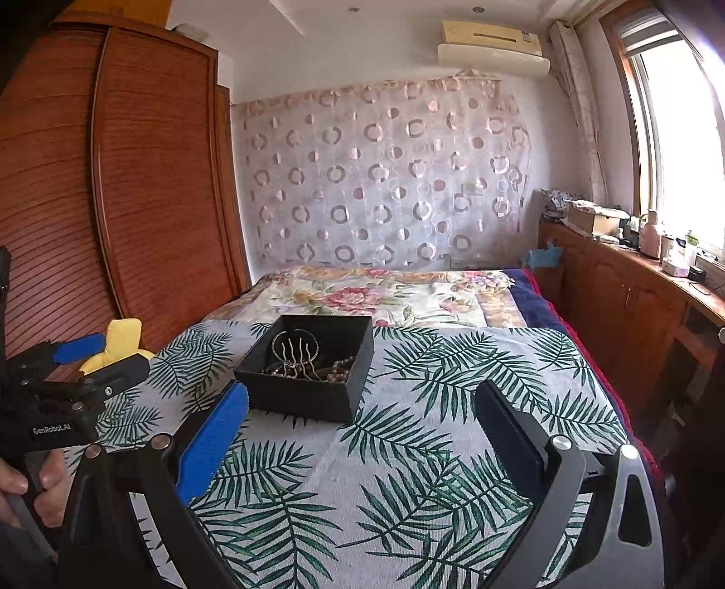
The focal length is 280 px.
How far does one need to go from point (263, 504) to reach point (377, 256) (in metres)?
2.113

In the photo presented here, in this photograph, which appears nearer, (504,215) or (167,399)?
(167,399)

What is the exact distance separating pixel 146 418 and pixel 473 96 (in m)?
2.400

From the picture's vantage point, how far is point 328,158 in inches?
76.05

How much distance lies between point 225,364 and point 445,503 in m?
0.341

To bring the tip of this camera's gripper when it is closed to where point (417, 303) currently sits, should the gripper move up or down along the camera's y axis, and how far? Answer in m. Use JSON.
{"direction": "up", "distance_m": 0.047}

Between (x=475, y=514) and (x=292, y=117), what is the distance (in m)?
2.440

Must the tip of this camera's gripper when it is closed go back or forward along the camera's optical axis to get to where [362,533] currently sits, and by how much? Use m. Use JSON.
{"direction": "forward", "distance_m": 0.028}

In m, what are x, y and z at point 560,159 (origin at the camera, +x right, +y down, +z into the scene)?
(1.584, -1.166, 1.567)

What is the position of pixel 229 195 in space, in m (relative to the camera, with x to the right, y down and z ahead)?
(-1.089, -0.916, 2.006)

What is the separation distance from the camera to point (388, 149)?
6.033ft

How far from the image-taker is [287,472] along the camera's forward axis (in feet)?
0.700

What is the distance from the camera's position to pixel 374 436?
0.247 m

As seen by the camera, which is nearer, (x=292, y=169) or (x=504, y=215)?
(x=504, y=215)

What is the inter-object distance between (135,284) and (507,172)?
7.641 feet

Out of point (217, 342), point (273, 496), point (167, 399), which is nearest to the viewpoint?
point (273, 496)

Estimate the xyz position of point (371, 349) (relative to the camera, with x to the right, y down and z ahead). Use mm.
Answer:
(13, 54, 348)

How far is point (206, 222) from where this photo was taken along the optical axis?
1165 mm

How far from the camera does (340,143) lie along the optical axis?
187.0cm

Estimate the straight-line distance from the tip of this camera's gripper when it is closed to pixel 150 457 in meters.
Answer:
0.098

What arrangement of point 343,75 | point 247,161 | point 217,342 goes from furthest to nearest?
point 247,161
point 343,75
point 217,342

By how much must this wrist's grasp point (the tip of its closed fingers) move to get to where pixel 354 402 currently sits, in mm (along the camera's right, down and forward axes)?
(-8, 59, 136)

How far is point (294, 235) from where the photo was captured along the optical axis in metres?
2.243

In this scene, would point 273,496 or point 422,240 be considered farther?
point 422,240

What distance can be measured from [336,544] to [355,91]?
7.758 feet

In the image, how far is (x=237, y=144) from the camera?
1.950 m

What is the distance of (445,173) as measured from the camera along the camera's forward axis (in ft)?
6.033
